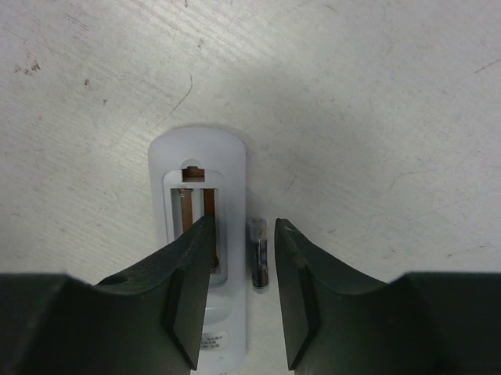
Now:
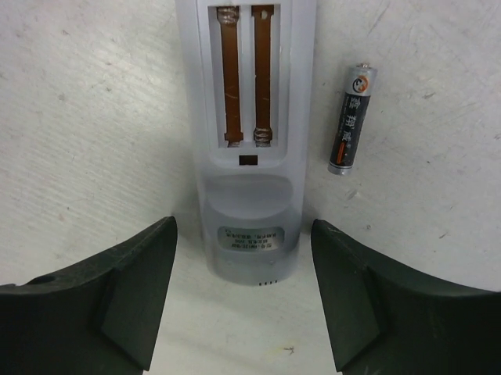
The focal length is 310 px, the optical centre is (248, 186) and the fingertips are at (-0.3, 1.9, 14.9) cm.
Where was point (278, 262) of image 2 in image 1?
[226, 357]
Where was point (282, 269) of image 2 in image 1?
[230, 363]
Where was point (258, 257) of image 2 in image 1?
[210, 355]
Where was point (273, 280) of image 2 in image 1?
[223, 372]
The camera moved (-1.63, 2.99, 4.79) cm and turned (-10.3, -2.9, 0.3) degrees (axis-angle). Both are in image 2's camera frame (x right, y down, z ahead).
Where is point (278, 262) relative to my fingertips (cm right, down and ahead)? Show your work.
In image 1: (226, 357)
Lens distortion: small
Without the rotation = (226, 357) rotated by (10.3, 2.9, -0.3) degrees = (244, 290)
Shift in x = 244 - 278 = -34 px
Pixels from centre = 244 - 248 = -4 px
Depth = (focal length × move right - pixels from centre × move ahead) / shift = (310 × (-1.63) - (-4) × 4.79) / (-34) = (-505.3 - (-19.16)) / (-34) = -486.14 / (-34) = 14.3 cm
Right of the camera = (x - centre x) × depth / focal length = (278 - 248) × 14.3 / 310 = 1.4 cm
Down from the camera = (y - centre y) × depth / focal length = (262 - 186) × 14.3 / 310 = 3.5 cm
Offset = (right, down, depth) - fingertips = (1.4, 3.5, 14.3) - (-0.3, 1.9, 14.9) = (1.7, 1.6, -0.6) cm
Between the fingers? yes
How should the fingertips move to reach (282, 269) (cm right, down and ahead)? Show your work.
In image 1: (230, 363)
Lens distortion: small
Without the rotation = (230, 363) rotated by (10.3, 2.9, -0.3) degrees = (247, 295)
Shift in x = 247 - 282 = -35 px
Pixels from centre = 247 - 248 = -1 px
Depth = (focal length × move right - pixels from centre × move ahead) / shift = (310 × (-1.63) - (-1) × 4.79) / (-35) = (-505.3 - (-4.79)) / (-35) = -500.51 / (-35) = 14.3 cm
Right of the camera = (x - centre x) × depth / focal length = (282 - 248) × 14.3 / 310 = 1.6 cm
Down from the camera = (y - centre y) × depth / focal length = (269 - 186) × 14.3 / 310 = 3.8 cm
Offset = (right, down, depth) - fingertips = (1.6, 3.8, 14.3) - (-0.3, 1.9, 14.9) = (1.9, 1.9, -0.6) cm
Between the fingers? yes
